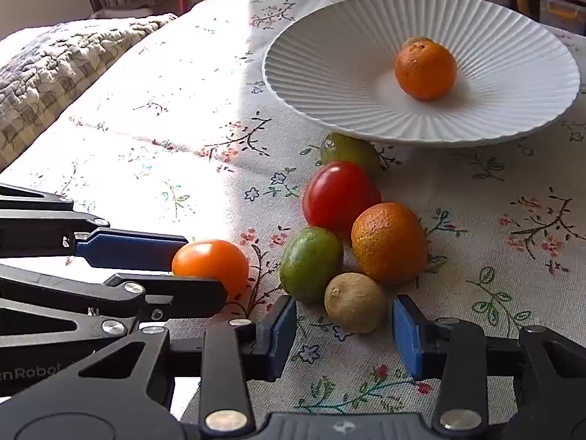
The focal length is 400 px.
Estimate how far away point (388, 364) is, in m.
0.153
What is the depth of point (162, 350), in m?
0.079
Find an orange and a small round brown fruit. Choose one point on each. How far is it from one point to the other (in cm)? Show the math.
Orange: at (388, 240), depth ~ 16.2 cm
Small round brown fruit: at (356, 303), depth ~ 15.4 cm
Offset in the image plane ~ 2.8 cm
Depth offset = 16.2 - 15.4 = 0.8 cm
Distance = sqrt(offset in the image plane**2 + depth offset**2) = sqrt(2.8**2 + 0.8**2) = 2.9 cm
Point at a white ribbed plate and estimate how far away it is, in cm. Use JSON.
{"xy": [329, 67], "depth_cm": 27.3}
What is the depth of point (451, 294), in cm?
16.9
